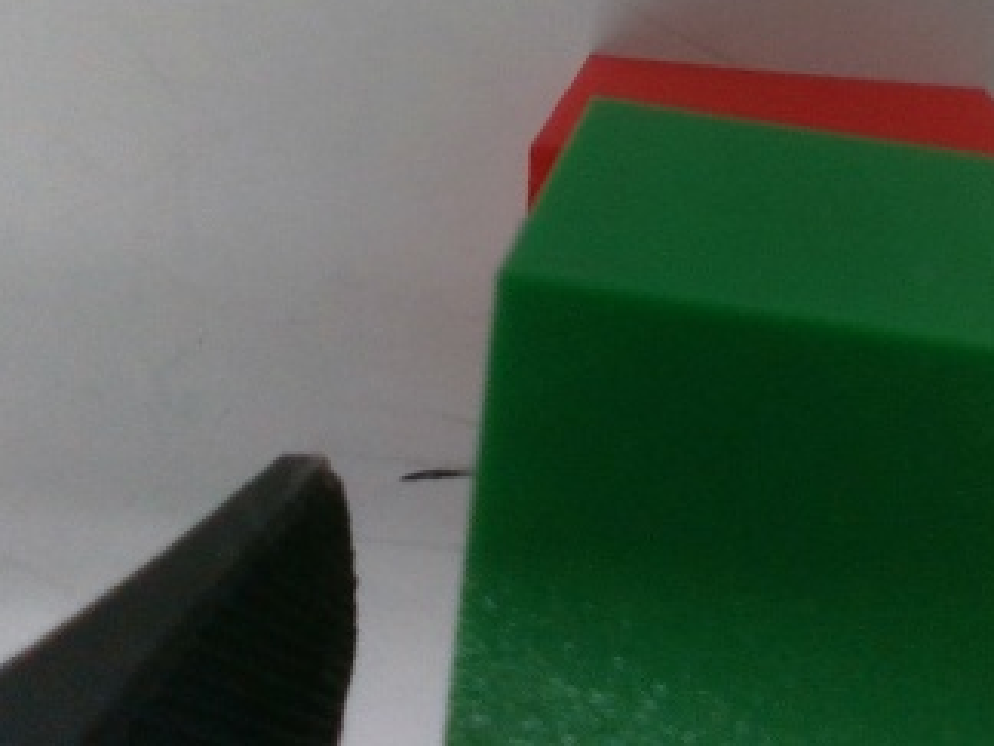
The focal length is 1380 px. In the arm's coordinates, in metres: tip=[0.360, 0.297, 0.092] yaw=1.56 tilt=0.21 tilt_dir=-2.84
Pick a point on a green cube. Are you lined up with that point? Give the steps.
Green cube: pixel (909, 455)
Spot straight below the gripper: (738, 390)
Error right in the picture ≈ 0.010 m
Error up in the picture ≈ 0.025 m, ignoring height (the point only appears below the landing spot because of the viewpoint)
Picture right, in the arm's axes = (cos(yaw), sin(yaw)) = (cos(1.56), sin(1.56)) = (0.011, 1.000)
Picture up, in the arm's axes = (-sin(yaw), cos(yaw)) = (-1.000, 0.011)
Move = error right · picture right + error up · picture up = 0.010 · (0.011, 1.000) + 0.025 · (-1.000, 0.011) = (-0.025, 0.010) m
Goal = tip + move = (0.360, 0.297) + (-0.025, 0.010) = (0.335, 0.307) m
Length of the move = √((-0.025)² + 0.010²) = 0.027 m
Lined up (within 0.02 m)? 0.027 ≥ 0.02, so no
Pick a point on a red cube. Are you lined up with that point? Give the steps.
Red cube: pixel (848, 105)
Spot straight below the gripper: (738, 390)
Error right in the picture ≈ 0.012 m
Error up in the picture ≈ 0.036 m
Picture right, in the arm's axes = (cos(yaw), sin(yaw)) = (cos(1.56), sin(1.56)) = (0.011, 1.000)
Picture up, in the arm's axes = (-sin(yaw), cos(yaw)) = (-1.000, 0.011)
Move = error right · picture right + error up · picture up = 0.012 · (0.011, 1.000) + 0.036 · (-1.000, 0.011) = (-0.036, 0.012) m
Goal = tip + move = (0.360, 0.297) + (-0.036, 0.012) = (0.324, 0.309) m
Length of the move = √((-0.036)² + 0.012²) = 0.038 m
Lined up (within 0.02 m)? 0.038 ≥ 0.02, so no
